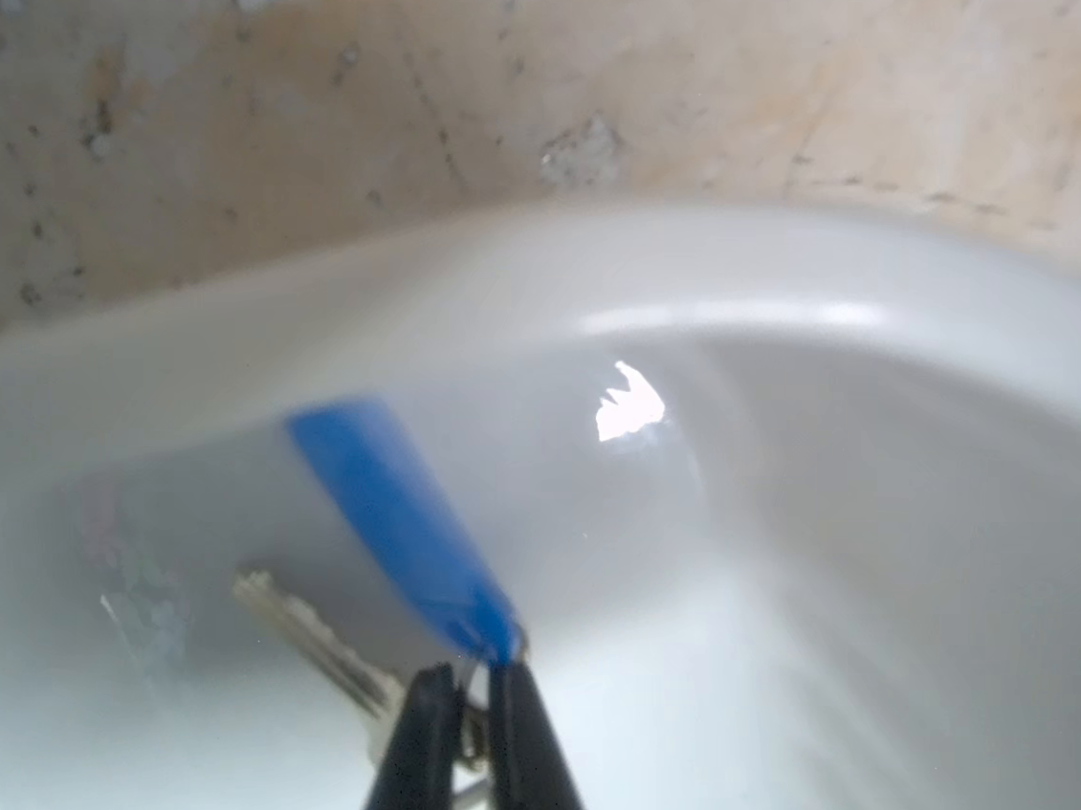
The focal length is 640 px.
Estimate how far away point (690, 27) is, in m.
0.083
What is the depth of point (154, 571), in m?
0.094
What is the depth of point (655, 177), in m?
0.087
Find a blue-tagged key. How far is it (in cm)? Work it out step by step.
Position in the image: (399, 522)
Edge pixels: (373, 557), (451, 506)
Span in pixels = √((451 − 373)² + (557 − 506)²) = 93 px
Actual span ≈ 1.4 cm
Distance = focal length × actual span / span in pixels = 640 × 1.4 / 93 = 9.6 cm
